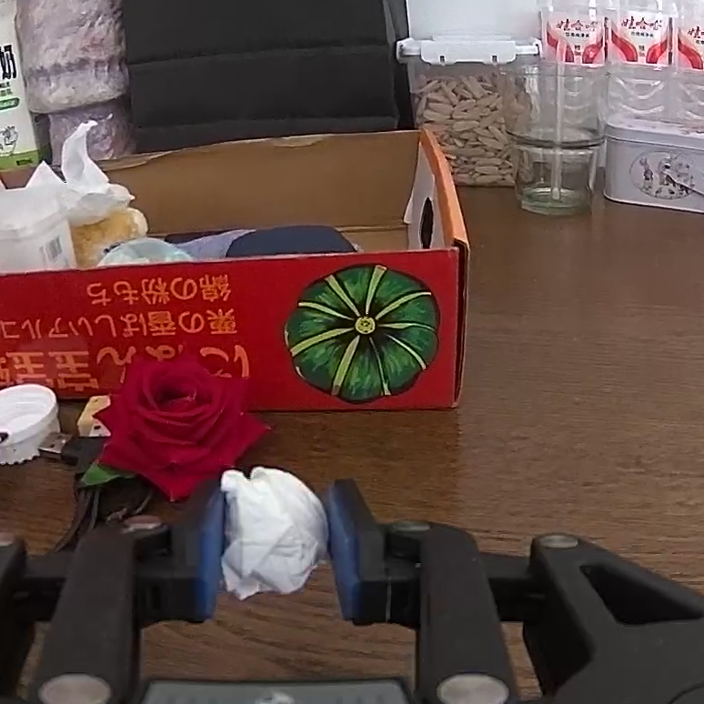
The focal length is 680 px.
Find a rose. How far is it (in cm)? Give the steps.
Position in the image: (182, 427)
Edges: (116, 393), (240, 456)
Size in pixels = sqrt((240 - 116)^2 + (456 - 393)^2) = 139 px
Actual size ≈ 5.1 cm
Distance from the camera = focal length * actual size / size in pixels = 680 * 5.1 / 139 = 24.9 cm
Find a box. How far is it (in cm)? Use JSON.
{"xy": [263, 320], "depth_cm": 26.3}
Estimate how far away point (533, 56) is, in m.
0.491
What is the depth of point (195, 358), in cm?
27.6
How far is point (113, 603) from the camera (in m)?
0.073
